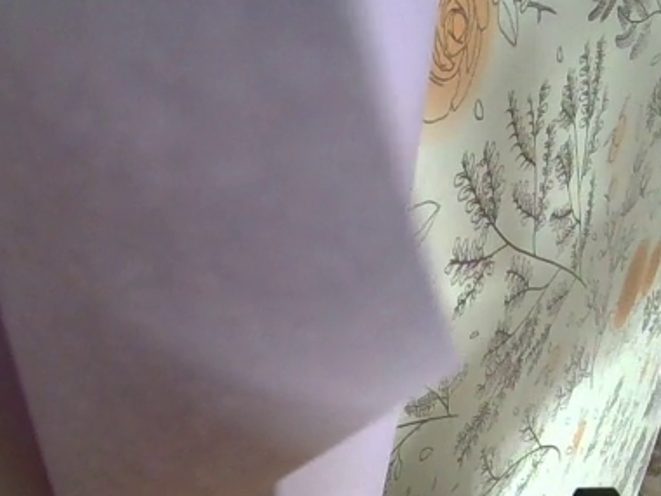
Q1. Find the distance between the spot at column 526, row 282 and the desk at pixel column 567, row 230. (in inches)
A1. 1.1 in

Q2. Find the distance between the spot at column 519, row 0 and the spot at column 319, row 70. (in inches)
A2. 2.3 in

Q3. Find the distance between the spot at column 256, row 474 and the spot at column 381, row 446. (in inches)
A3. 1.6 in

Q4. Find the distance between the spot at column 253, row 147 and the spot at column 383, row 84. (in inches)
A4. 1.1 in

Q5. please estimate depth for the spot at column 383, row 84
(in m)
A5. 0.095 m

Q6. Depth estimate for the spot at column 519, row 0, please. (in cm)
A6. 12.4 cm

